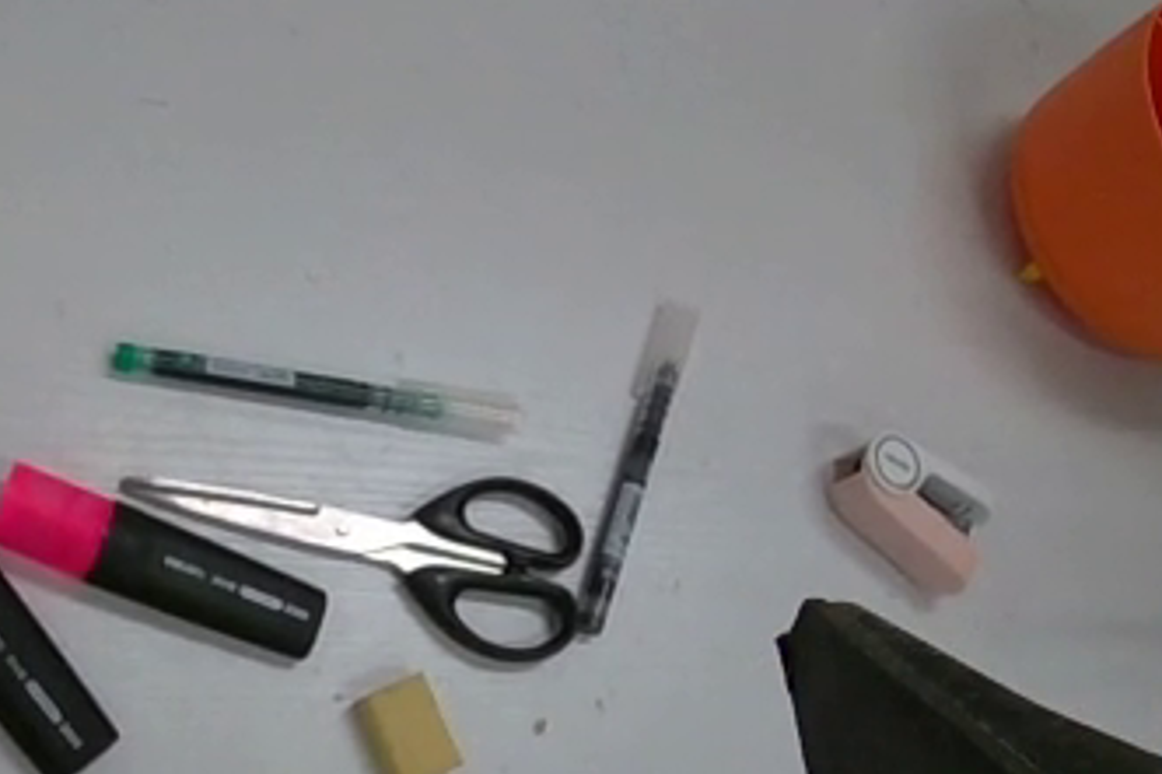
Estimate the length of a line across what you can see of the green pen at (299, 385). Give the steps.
Actual size ≈ 14.4 cm
Endpoints: (110, 354), (517, 422)
Size in pixels = √((517 − 110)² + (422 − 354)²) = 413 px
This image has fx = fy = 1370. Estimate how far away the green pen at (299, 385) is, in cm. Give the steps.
Distance from the camera = focal length × actual size / size in pixels = 1370 × 14.4 / 413 = 47.8 cm
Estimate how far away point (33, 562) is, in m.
0.41
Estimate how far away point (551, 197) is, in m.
0.53
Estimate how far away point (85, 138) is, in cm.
46.1
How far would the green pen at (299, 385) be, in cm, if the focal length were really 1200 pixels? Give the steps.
Distance from the camera = focal length × actual size / size in pixels = 1200 × 14.4 / 413 = 41.8 cm
